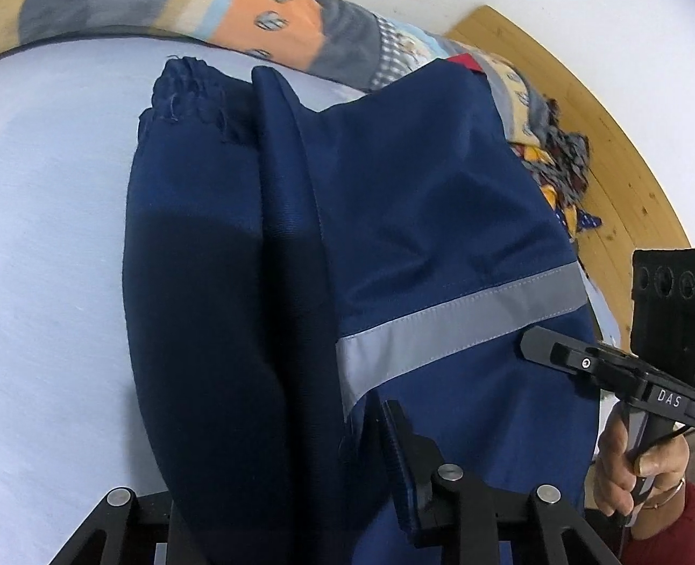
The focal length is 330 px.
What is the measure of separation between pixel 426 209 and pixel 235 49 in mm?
431

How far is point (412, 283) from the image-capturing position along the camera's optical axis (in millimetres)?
168

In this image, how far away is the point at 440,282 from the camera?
174mm

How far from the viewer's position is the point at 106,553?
34 millimetres

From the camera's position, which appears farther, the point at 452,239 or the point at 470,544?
the point at 452,239

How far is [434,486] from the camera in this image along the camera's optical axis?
2.67 inches

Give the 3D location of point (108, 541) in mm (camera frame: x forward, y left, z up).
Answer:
(37, 46, -49)

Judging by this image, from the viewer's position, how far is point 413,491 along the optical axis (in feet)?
0.221

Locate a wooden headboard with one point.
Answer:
[614,172]

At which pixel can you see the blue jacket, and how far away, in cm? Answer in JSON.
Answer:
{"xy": [414, 216], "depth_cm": 18.4}

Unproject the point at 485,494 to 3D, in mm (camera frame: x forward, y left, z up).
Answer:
(58, -31, -45)

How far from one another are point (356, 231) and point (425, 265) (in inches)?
1.60

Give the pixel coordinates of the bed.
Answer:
[6,308]

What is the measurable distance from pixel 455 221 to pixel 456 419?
111 millimetres

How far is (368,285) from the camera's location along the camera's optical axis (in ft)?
0.520

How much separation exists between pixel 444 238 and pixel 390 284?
47 mm

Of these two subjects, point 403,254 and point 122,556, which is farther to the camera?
point 403,254

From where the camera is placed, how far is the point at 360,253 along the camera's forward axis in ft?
0.549

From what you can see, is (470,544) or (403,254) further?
(403,254)

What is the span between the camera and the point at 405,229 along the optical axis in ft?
0.588
